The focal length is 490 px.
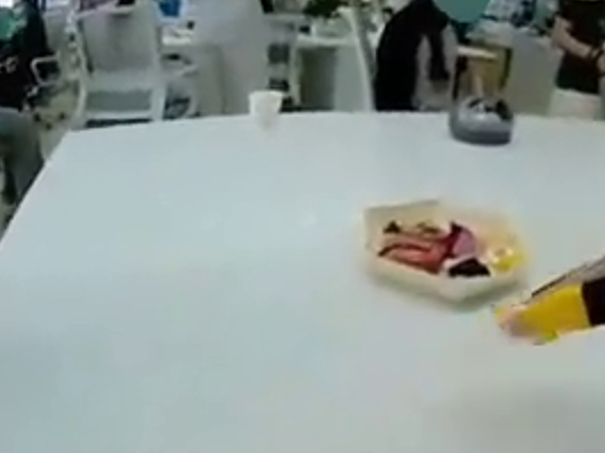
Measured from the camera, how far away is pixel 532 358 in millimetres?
473

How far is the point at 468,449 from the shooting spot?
1.189 feet

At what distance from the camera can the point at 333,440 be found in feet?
1.27

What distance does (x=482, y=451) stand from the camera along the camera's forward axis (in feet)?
1.17

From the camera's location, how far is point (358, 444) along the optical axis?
14.93 inches

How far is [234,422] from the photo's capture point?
40.7cm

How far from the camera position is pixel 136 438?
0.39 m

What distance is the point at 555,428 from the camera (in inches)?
14.59

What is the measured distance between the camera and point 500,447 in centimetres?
36.0
